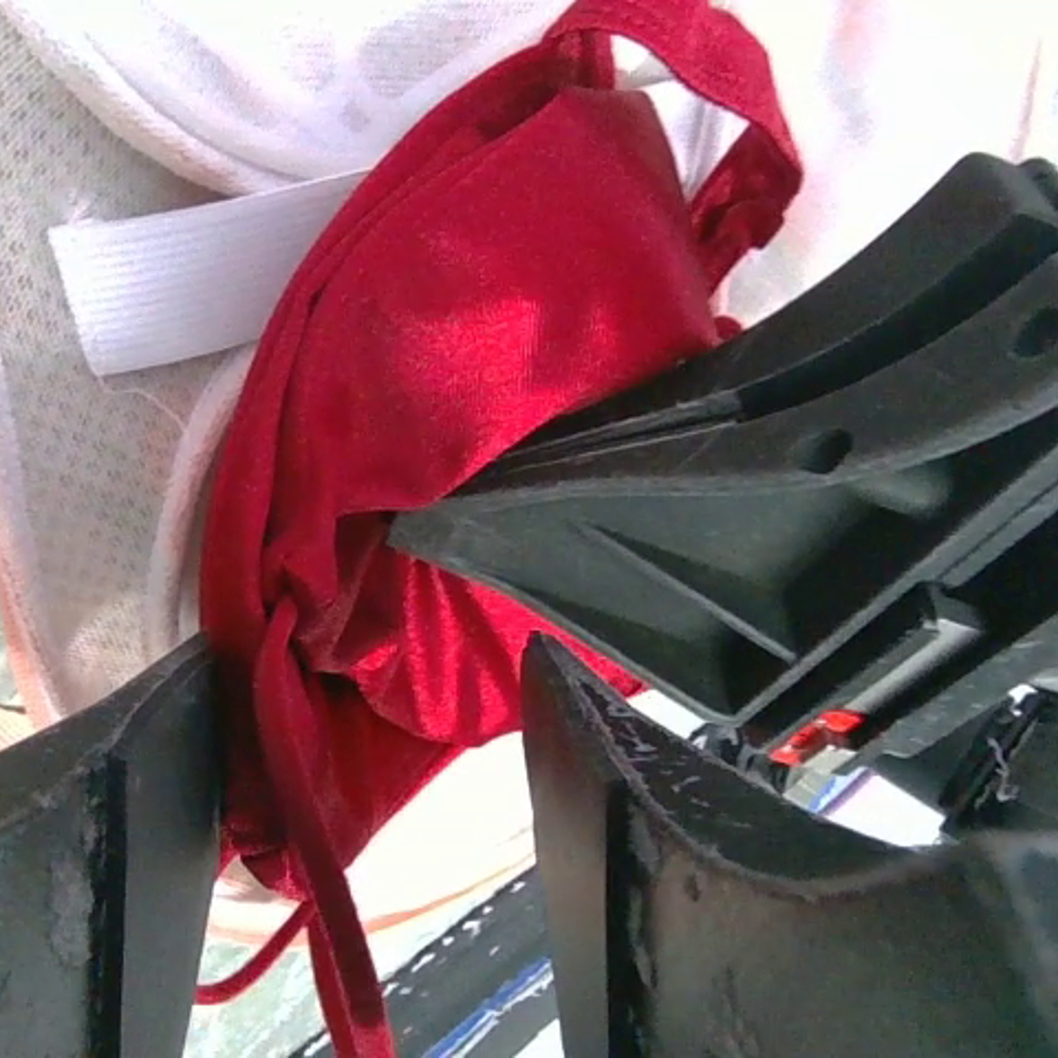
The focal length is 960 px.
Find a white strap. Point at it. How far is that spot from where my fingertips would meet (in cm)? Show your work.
Where the fingertips would meet: at (379, 647), depth ~ 14.9 cm
White strap: at (177, 276), depth ~ 15.2 cm
Forward = object depth - fingertip depth = 15.2 - 14.9 = 0.3 cm
Right of the fingertips ~ -3.3 cm
Down from the fingertips ~ -5.9 cm
Straight-line distance = sqrt(forward**2 + right**2 + down**2) = sqrt(0.3**2 + (-3.3)**2 + (-5.9)**2) = 6.8 cm
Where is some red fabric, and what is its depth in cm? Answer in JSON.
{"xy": [514, 265], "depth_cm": 15.7}
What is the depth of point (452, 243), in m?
0.151
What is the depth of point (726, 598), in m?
0.176
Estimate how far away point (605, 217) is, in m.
0.161
